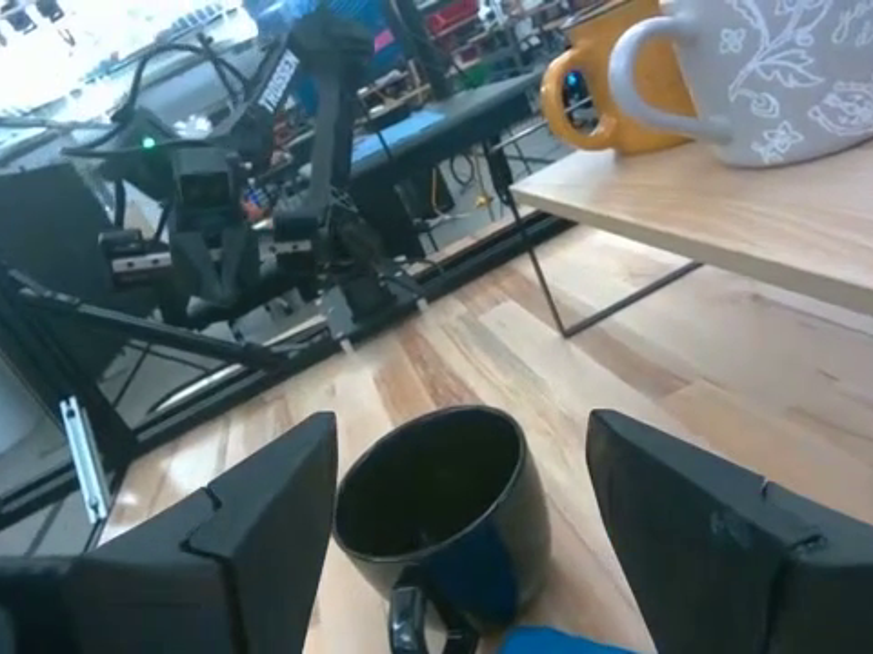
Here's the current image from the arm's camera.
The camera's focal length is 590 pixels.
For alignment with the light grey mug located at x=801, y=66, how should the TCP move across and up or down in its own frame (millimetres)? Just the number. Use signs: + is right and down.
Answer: (+164, -74)
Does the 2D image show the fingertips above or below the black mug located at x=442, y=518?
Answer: above
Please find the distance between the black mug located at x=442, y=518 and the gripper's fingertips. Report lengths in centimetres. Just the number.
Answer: 26.9
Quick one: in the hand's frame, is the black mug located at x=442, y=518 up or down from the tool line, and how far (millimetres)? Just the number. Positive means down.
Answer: +180
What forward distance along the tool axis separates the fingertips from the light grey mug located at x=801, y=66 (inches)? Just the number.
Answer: 7.3
